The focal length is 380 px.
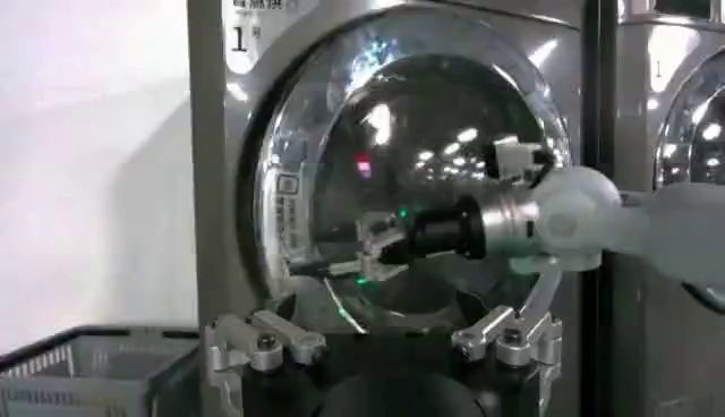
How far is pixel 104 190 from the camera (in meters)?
1.11

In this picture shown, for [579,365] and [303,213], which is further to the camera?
[579,365]

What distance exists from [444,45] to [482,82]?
0.09 metres

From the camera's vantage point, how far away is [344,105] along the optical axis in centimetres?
49.3

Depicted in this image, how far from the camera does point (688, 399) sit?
771 millimetres

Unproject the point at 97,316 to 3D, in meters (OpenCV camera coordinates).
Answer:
(-0.794, 0.309, 1.109)

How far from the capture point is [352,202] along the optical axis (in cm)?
53.4

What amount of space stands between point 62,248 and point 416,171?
1102 millimetres

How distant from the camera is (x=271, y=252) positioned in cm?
46.6

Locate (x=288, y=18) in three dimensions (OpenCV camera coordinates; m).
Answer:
(-0.100, -0.258, 0.494)

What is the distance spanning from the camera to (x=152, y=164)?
3.747 ft

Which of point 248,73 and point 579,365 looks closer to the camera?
point 248,73

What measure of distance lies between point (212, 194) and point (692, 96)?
90.7 centimetres

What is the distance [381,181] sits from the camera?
0.55 m

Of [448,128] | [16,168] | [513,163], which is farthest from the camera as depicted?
[16,168]

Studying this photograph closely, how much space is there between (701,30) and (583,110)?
0.917ft

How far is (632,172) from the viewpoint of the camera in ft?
2.40

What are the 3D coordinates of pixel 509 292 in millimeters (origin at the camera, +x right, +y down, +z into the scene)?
(236, 129, 605)

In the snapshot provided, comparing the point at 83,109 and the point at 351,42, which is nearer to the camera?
the point at 351,42

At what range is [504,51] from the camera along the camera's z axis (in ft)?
1.91

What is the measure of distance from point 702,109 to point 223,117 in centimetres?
89.9

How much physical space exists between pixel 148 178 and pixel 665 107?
4.324 feet

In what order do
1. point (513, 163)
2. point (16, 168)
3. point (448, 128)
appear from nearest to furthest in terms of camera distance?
1. point (513, 163)
2. point (448, 128)
3. point (16, 168)
